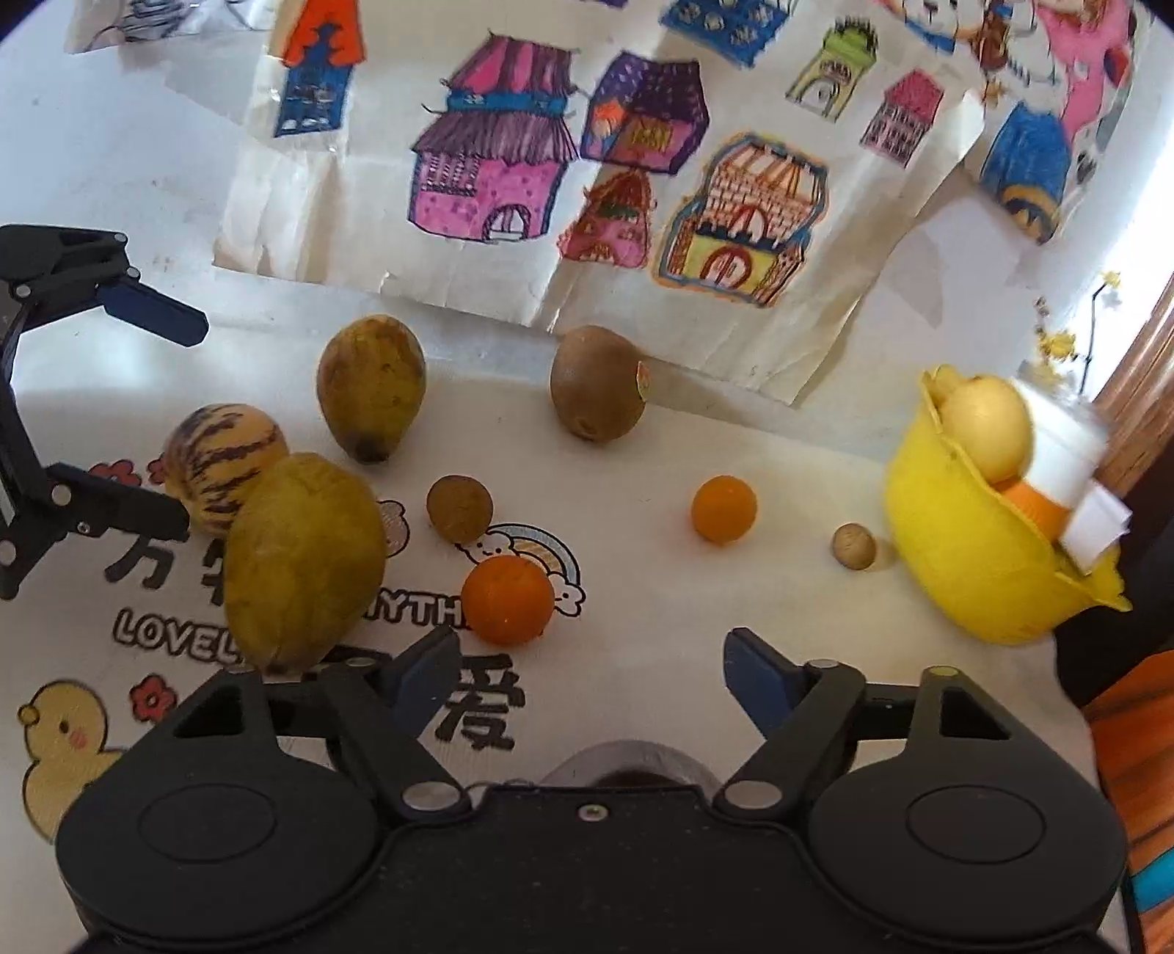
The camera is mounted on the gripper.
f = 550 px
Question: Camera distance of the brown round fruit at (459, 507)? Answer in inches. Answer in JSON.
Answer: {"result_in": 8.4}

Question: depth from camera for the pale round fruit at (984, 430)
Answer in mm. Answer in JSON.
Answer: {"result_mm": 230}

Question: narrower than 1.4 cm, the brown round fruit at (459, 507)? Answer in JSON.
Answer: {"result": false}

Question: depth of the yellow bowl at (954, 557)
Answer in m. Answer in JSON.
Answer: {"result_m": 0.270}

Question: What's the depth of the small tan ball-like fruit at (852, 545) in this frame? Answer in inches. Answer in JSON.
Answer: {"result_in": 11.7}

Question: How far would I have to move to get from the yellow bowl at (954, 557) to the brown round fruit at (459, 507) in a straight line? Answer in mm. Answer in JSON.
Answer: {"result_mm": 270}

